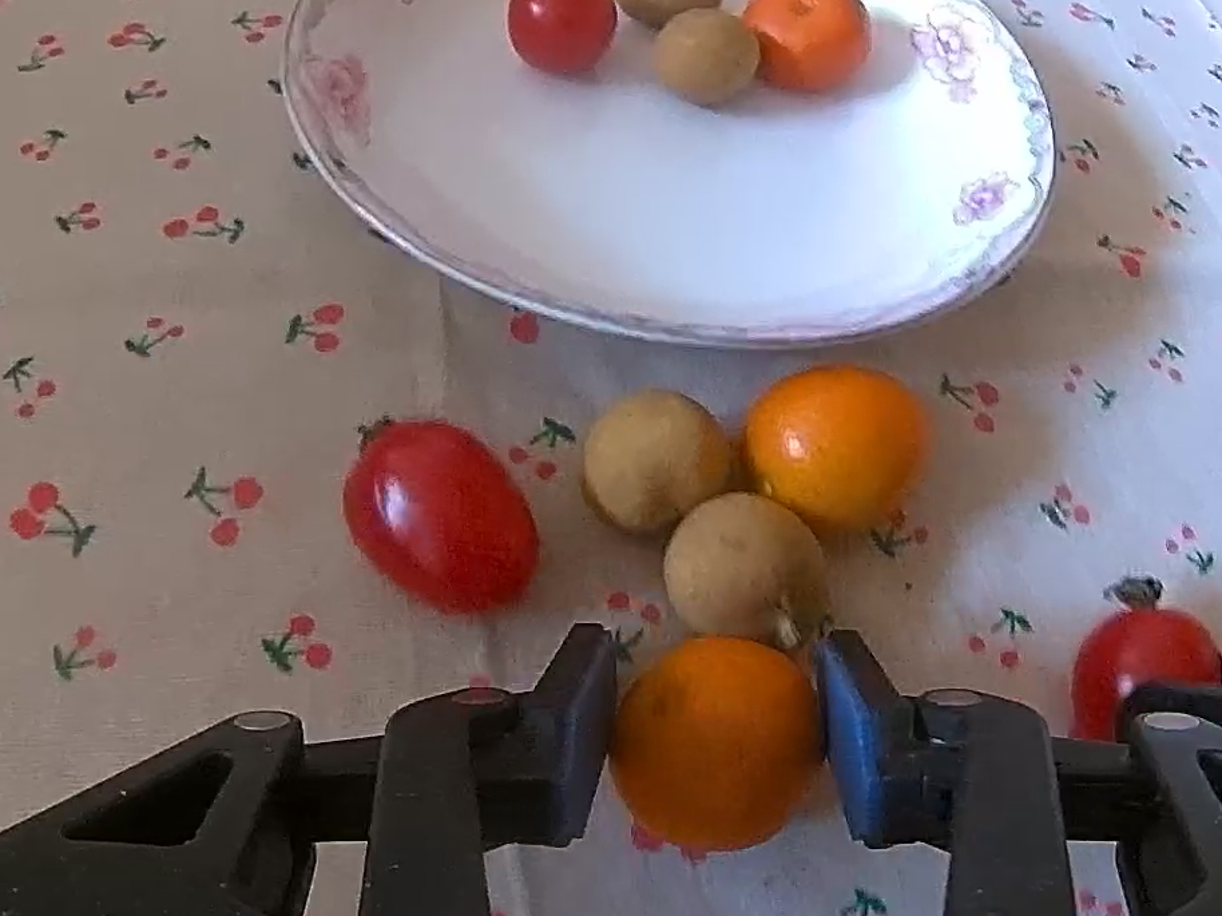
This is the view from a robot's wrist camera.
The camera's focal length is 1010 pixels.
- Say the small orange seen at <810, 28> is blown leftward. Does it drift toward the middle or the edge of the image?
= the middle
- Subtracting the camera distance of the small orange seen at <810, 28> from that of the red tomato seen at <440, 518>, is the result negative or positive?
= negative
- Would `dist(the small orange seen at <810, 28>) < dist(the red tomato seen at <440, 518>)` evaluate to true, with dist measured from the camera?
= no
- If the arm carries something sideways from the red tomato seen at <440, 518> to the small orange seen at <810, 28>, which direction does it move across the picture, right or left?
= right
